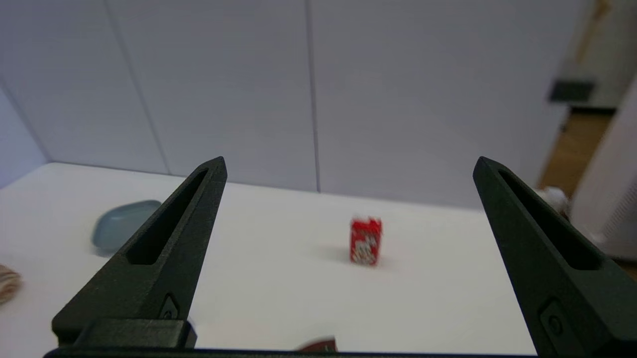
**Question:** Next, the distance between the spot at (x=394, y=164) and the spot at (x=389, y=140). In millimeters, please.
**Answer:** 55 mm

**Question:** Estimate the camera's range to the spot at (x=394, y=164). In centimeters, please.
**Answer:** 66.5 cm

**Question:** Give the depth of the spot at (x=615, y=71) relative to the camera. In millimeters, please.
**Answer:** 2360 mm

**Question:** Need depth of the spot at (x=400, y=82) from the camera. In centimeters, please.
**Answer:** 57.2 cm

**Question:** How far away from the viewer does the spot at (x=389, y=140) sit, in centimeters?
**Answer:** 63.9 cm

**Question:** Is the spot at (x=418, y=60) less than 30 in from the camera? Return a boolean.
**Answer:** true

